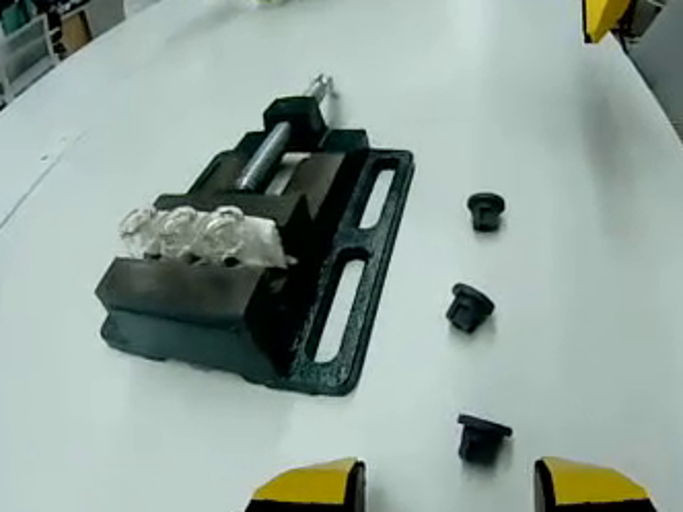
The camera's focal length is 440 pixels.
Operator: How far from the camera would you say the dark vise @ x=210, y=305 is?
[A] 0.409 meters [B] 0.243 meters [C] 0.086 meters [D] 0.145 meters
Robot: D
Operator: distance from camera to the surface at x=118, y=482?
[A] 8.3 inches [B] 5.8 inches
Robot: B
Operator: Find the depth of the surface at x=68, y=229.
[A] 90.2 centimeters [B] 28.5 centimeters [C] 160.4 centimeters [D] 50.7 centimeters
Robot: B
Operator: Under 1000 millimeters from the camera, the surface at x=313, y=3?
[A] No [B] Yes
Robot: B
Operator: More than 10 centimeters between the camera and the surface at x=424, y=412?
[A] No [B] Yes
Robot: B
